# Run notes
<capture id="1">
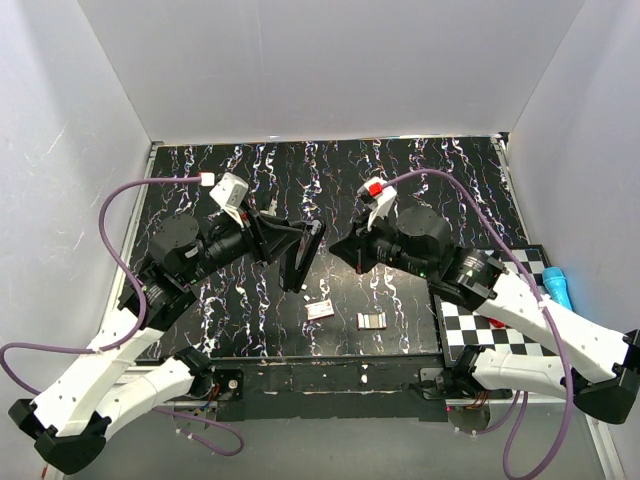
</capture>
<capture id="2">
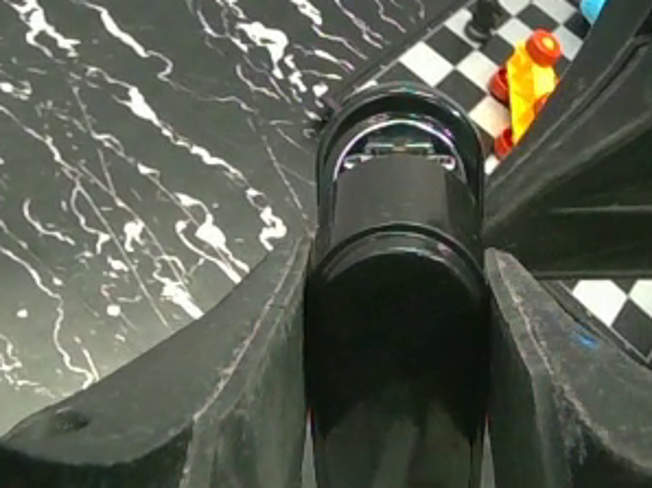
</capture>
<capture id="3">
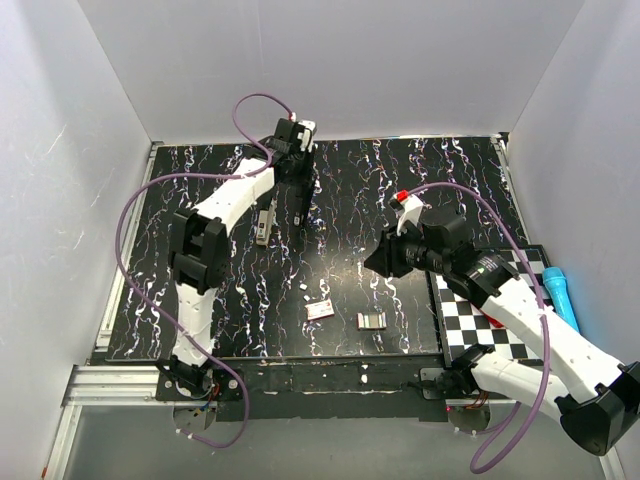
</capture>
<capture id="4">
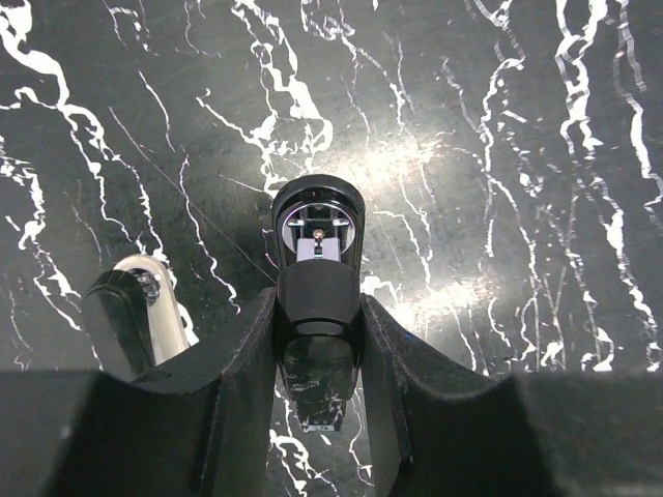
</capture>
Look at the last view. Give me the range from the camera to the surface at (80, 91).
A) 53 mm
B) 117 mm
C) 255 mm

C)

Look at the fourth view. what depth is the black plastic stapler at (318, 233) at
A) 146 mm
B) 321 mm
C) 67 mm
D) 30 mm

A)

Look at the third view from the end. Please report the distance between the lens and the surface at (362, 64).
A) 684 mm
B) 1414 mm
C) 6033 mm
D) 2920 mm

A)

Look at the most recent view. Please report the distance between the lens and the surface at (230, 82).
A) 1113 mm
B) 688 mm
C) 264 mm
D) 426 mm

C)

